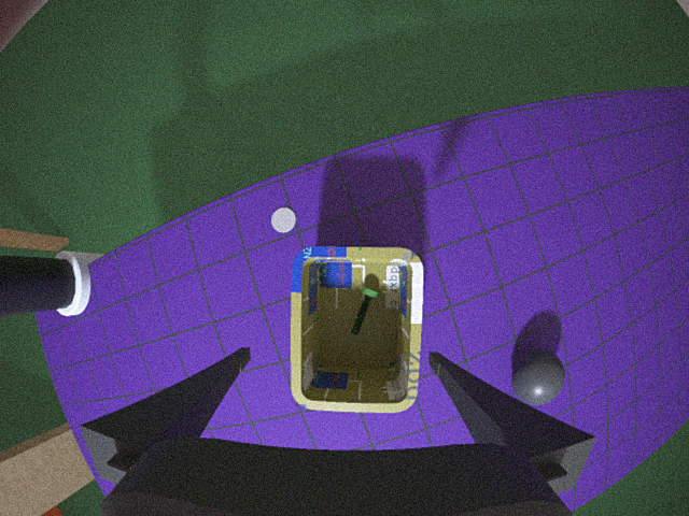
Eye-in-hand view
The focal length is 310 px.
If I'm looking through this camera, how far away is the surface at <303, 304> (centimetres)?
21.8 centimetres
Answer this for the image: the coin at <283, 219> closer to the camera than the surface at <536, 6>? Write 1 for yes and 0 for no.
1
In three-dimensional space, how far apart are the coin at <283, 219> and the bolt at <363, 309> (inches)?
4.6 inches
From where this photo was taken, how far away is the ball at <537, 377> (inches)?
9.1 inches
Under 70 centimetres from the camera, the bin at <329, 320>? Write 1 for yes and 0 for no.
1
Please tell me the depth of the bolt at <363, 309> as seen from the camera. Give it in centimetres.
28.4 centimetres
